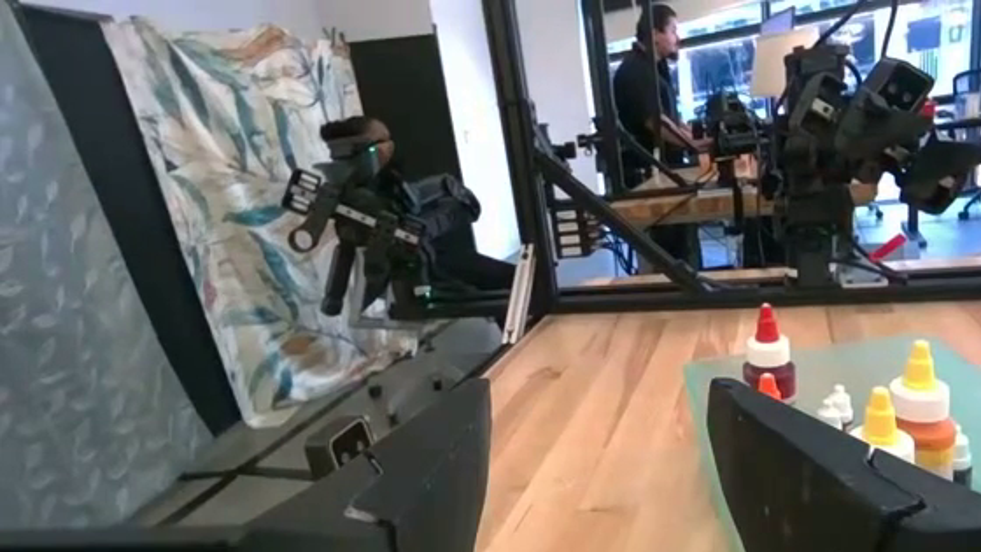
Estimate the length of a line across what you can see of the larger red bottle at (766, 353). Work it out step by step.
Real size ≈ 2.8 cm
Opposite edges: (747, 353), (790, 353)
Size in the image = 790 − 747 = 43 px
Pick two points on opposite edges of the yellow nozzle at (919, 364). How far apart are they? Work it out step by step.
Real size ≈ 2.5 cm
Opposite edges: (919, 340), (919, 389)
Size in the image = 389 − 340 = 49 px
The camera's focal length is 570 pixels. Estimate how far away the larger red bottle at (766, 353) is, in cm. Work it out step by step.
Depth = focal length × real size / size in the image = 570 × 2.8 / 43 = 37.1 cm
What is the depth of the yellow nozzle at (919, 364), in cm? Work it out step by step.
Depth = focal length × real size / size in the image = 570 × 2.5 / 49 = 29.1 cm
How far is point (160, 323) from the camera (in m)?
2.063
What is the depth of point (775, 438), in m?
0.084
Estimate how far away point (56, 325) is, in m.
1.751
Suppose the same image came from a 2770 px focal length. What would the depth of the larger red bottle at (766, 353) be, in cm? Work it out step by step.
Depth = focal length × real size / size in the image = 2770 × 2.8 / 43 = 180.4 cm
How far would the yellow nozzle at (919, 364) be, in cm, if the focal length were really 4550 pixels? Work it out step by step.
Depth = focal length × real size / size in the image = 4550 × 2.5 / 49 = 232.1 cm
